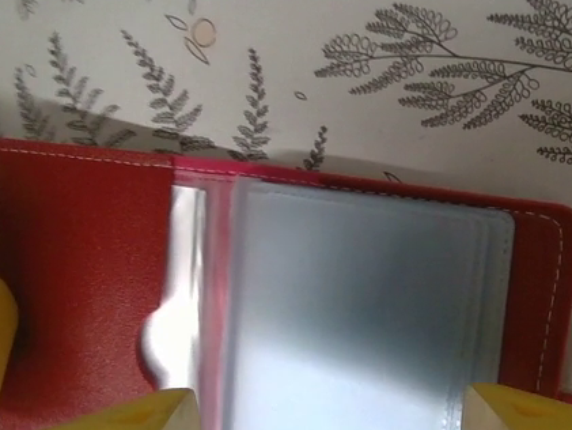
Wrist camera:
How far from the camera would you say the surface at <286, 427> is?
about 14.1 cm
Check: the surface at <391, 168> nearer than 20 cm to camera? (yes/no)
yes
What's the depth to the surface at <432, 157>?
about 11.8 cm
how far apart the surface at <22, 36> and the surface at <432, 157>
about 13.8 cm
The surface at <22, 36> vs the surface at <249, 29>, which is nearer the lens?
the surface at <249, 29>
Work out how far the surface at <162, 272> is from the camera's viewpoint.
about 14.6 cm
